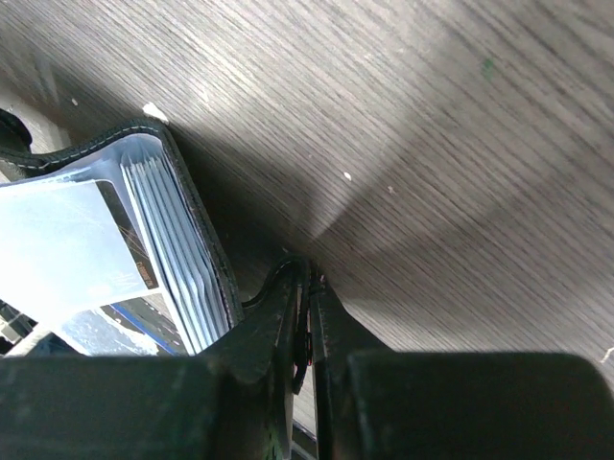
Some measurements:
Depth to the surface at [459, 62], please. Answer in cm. That's 7.2 cm.
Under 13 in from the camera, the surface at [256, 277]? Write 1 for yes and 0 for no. 1
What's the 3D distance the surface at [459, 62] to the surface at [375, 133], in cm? About 2.4 cm.
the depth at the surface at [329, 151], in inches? The surface at [329, 151] sits about 4.0 in away.
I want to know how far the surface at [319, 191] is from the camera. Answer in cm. 11.5 cm from the camera.
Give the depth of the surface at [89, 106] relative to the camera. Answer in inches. The surface at [89, 106] sits about 5.8 in away.
